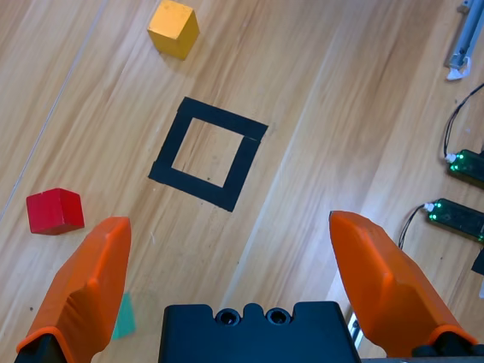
gripper aperture needed for the square at (224, 196)?
=> roughly 4.0 inches
What is the distance between the camera and the yellow cube at (173, 28)?
=> roughly 14.1 inches
